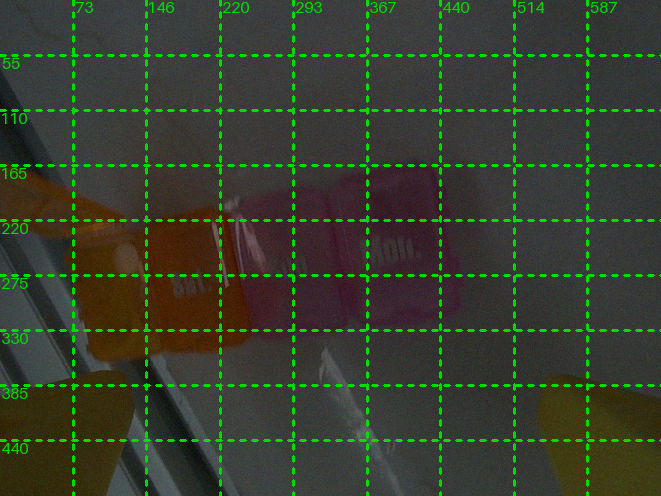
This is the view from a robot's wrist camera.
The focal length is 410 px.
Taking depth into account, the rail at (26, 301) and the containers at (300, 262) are 0.122 m apart.
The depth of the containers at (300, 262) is 0.109 m.
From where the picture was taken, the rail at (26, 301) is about 0.157 m away.
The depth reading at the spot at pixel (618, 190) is 0.108 m.
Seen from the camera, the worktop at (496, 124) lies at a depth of 0.114 m.
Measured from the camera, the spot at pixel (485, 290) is 0.118 m away.
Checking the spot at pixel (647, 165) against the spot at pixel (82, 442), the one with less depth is the spot at pixel (82, 442).
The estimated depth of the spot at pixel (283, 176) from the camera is 0.129 m.
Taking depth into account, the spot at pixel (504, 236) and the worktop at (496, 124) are 0.032 m apart.
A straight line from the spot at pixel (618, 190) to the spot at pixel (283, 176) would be 0.095 m long.
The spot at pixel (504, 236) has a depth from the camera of 0.116 m.
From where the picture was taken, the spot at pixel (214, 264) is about 0.114 m away.
